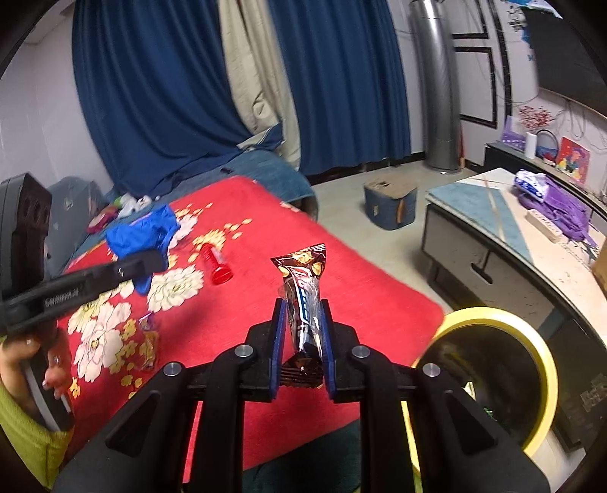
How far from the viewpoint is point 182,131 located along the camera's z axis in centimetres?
139.0

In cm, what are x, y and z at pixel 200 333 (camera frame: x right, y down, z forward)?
(-12.7, 10.5, 25.8)

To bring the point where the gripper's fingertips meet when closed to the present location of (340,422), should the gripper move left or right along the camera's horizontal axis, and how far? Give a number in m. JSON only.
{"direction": "right", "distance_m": 0.037}

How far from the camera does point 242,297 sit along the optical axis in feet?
0.987

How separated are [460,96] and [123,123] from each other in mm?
2877

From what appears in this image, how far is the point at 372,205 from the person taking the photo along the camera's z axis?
1.334 metres

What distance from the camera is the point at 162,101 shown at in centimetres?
121.3

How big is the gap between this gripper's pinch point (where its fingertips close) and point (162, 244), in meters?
0.126

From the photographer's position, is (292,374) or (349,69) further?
(349,69)

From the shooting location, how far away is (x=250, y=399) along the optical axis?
65 mm

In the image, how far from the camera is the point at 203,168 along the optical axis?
1.408 meters

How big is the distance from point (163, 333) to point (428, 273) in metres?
1.088

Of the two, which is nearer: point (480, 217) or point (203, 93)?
point (480, 217)

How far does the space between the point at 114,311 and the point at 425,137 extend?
8.617ft

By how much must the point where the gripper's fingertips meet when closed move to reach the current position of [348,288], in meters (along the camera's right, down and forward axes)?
(0.057, 0.012, 0.151)

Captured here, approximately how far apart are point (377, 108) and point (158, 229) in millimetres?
2148

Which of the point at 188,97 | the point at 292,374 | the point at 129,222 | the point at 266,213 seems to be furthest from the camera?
the point at 188,97

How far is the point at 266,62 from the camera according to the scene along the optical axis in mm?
1235

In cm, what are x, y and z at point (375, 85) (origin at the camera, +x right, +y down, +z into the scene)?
(64.9, -143.4, 159.8)

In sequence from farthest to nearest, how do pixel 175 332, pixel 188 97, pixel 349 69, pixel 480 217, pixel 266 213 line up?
1. pixel 349 69
2. pixel 188 97
3. pixel 480 217
4. pixel 266 213
5. pixel 175 332

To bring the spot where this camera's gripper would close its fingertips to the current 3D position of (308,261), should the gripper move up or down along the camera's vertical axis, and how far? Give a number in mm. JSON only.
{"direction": "up", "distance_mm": 30}

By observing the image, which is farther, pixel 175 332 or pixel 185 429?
pixel 175 332

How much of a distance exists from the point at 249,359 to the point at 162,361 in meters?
0.237

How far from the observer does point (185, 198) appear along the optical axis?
0.661 meters

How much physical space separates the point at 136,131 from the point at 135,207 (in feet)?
2.063

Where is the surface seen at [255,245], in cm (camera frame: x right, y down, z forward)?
(-7.8, -0.7, 39.2)

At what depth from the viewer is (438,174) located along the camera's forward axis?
1.857 meters
